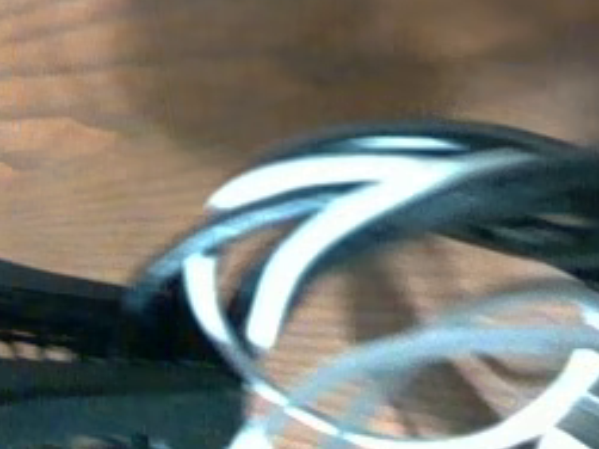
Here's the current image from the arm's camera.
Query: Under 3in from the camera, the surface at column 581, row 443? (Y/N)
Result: N.
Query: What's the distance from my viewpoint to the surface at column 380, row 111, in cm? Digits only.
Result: 16.6
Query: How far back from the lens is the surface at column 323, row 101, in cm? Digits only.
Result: 17.8
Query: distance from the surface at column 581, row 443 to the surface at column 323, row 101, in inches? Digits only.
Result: 3.8
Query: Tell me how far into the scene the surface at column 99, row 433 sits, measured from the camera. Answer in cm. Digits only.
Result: 12.0
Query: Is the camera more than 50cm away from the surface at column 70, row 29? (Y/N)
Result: N.
